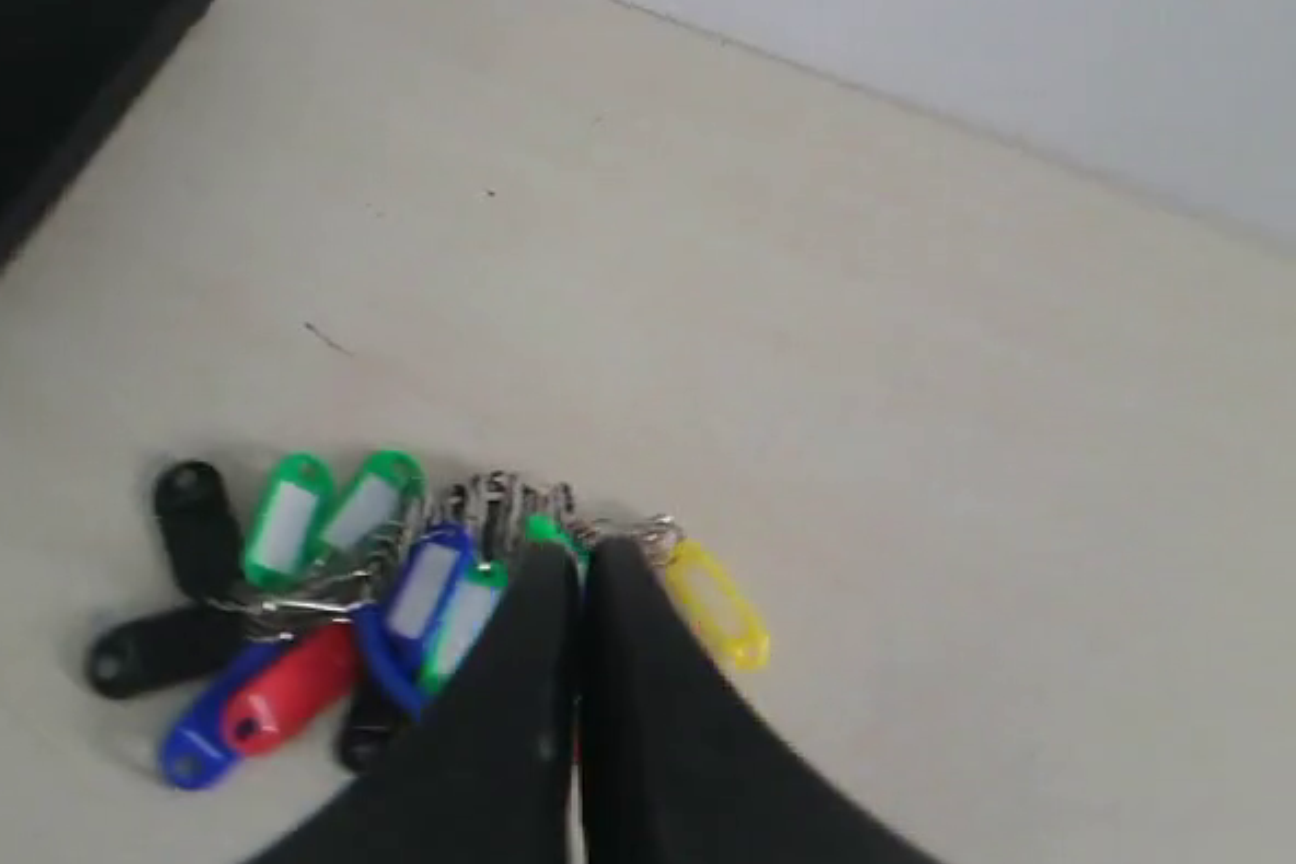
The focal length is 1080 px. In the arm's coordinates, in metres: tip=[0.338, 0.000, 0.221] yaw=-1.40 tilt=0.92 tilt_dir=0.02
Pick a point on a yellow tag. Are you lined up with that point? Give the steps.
Yellow tag: pixel (716, 606)
Where the gripper would land, going straight down: (412, 854)
Error right in the picture ≈ 0.100 m
Error up in the picture ≈ 0.082 m
Picture right, in the arm's axes = (cos(yaw), sin(yaw)) = (cos(-1.40), sin(-1.40)) = (0.170, -0.985)
Picture up, in the arm's axes = (-sin(yaw), cos(yaw)) = (0.985, 0.170)
Move = error right × picture right + error up × picture up = 0.100 × (0.170, -0.985) + 0.082 × (0.985, 0.170) = (0.098, -0.085) m
Target = tip + move = (0.338, 0.000) + (0.098, -0.085) = (0.436, -0.085) m
Distance to move = √(0.098² + (-0.085)²) = 0.130 m
Lined up (within 0.02 m)? 0.130 ≥ 0.02, so no
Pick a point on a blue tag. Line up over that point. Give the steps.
Blue tag: pixel (423, 593)
Where the gripper would land, going straight down: (412, 854)
Error right in the picture ≈ -0.005 m
Error up in the picture ≈ 0.072 m
Picture right, in the arm's axes = (cos(yaw), sin(yaw)) = (cos(-1.40), sin(-1.40)) = (0.170, -0.985)
Picture up, in the arm's axes = (-sin(yaw), cos(yaw)) = (0.985, 0.170)
Move = error right × picture right + error up × picture up = -0.005 × (0.170, -0.985) + 0.072 × (0.985, 0.170) = (0.070, 0.017) m
Target = tip + move = (0.338, 0.000) + (0.070, 0.017) = (0.408, 0.017) m
Distance to move = √(0.070² + 0.017²) = 0.072 m
Lined up before the move (within 0.02 m)? 0.072 ≥ 0.02, so no
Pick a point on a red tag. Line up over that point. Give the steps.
Red tag: pixel (292, 687)
Where the gripper would land, going straight down: (412, 854)
Error right in the picture ≈ -0.040 m
Error up in the picture ≈ 0.043 m
Picture right, in the arm's axes = (cos(yaw), sin(yaw)) = (cos(-1.40), sin(-1.40)) = (0.170, -0.985)
Picture up, in the arm's axes = (-sin(yaw), cos(yaw)) = (0.985, 0.170)
Move = error right × picture right + error up × picture up = -0.040 × (0.170, -0.985) + 0.043 × (0.985, 0.170) = (0.036, 0.047) m
Target = tip + move = (0.338, 0.000) + (0.036, 0.047) = (0.374, 0.047) m
Distance to move = √(0.036² + 0.047²) = 0.059 m
Lined up before the move (within 0.02 m)? 0.059 ≥ 0.02, so no
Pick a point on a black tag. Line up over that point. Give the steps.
Black tag: pixel (191, 504)
Where the gripper would land, going straight down: (412, 854)
Error right in the picture ≈ -0.080 m
Error up in the picture ≈ 0.100 m
Picture right, in the arm's axes = (cos(yaw), sin(yaw)) = (cos(-1.40), sin(-1.40)) = (0.170, -0.985)
Picture up, in the arm's axes = (-sin(yaw), cos(yaw)) = (0.985, 0.170)
Move = error right × picture right + error up × picture up = -0.080 × (0.170, -0.985) + 0.100 × (0.985, 0.170) = (0.085, 0.096) m
Target = tip + move = (0.338, 0.000) + (0.085, 0.096) = (0.423, 0.096) m
Distance to move = √(0.085² + 0.096²) = 0.128 m
Lined up before the move (within 0.02 m)? 0.128 ≥ 0.02, so no
